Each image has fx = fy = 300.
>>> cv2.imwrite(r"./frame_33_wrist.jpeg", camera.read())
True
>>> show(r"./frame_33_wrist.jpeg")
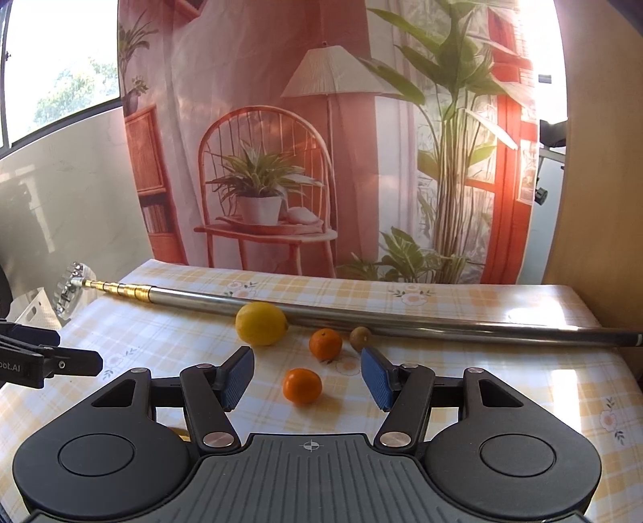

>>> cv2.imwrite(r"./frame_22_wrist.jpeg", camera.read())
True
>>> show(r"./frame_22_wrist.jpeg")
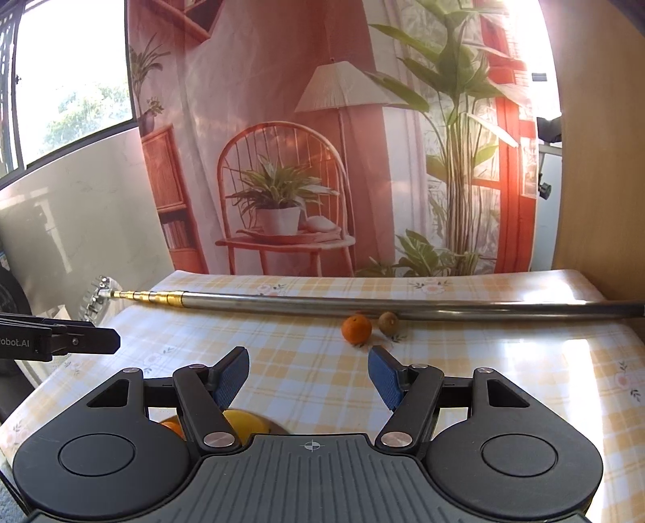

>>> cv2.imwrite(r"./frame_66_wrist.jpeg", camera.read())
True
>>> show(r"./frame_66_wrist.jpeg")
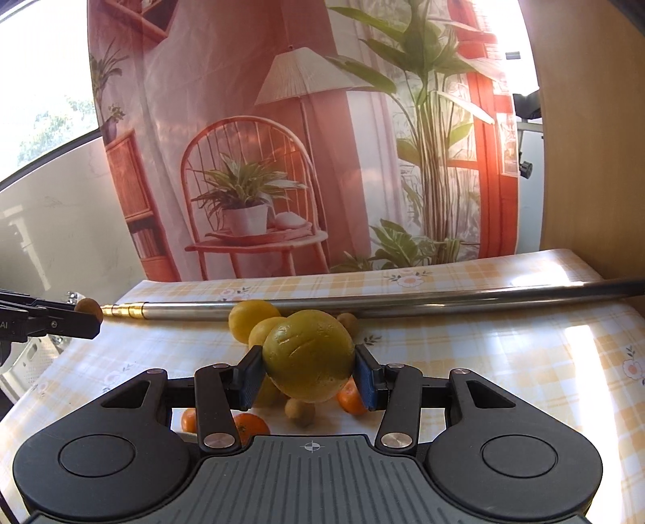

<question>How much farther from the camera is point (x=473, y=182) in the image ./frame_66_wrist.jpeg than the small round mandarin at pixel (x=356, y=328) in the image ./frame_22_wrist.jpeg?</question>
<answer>22.8 centimeters.</answer>
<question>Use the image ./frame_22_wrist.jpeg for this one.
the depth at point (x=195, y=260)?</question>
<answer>Roughly 105.9 centimeters.</answer>
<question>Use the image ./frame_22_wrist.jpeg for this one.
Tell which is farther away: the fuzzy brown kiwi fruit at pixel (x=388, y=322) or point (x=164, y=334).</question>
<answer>Point (x=164, y=334).</answer>
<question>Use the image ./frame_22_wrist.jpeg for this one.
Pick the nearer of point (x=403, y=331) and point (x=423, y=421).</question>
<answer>Point (x=423, y=421).</answer>
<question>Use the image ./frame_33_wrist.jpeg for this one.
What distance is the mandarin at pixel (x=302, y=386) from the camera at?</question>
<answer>Roughly 27.7 centimeters.</answer>
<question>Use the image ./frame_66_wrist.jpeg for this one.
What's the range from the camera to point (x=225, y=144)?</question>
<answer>Roughly 71.8 centimeters.</answer>
